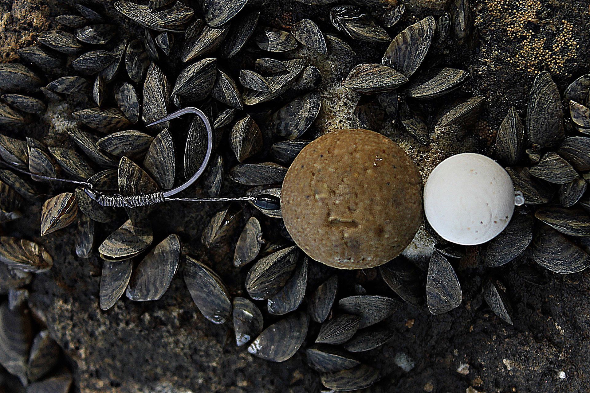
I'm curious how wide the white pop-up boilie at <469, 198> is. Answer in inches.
0.6 inches.
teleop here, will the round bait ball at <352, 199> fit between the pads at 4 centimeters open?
Yes.
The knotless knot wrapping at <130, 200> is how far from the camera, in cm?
12.7 centimeters.
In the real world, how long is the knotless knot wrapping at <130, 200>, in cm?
1.2 centimeters.
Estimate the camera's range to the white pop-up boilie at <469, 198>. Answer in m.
0.109 meters.
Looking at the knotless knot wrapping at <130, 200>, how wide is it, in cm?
0.2 centimeters.
